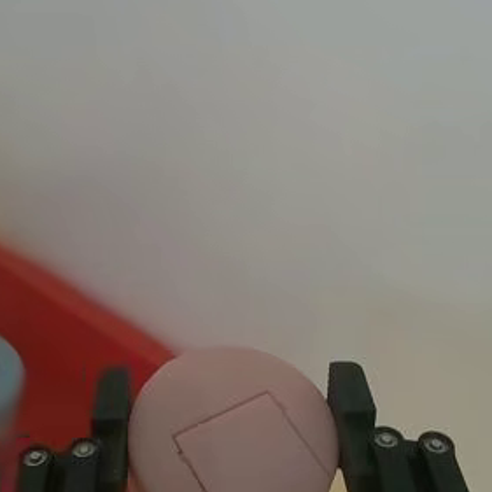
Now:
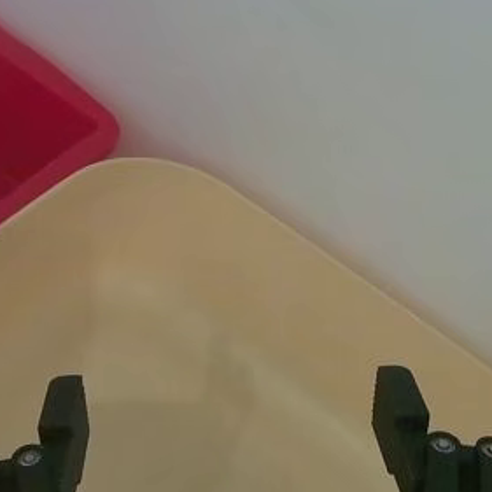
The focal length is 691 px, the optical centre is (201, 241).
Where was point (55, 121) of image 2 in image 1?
hidden
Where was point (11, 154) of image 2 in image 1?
hidden
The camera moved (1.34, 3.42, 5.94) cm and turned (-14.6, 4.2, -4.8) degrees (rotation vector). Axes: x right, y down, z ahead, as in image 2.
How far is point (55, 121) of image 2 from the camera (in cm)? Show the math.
In image 1: hidden, so can't triangulate
Estimated depth ≈ 30.3 cm
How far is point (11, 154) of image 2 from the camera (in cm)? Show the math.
In image 1: hidden, so can't triangulate
Estimated depth ≈ 32.6 cm
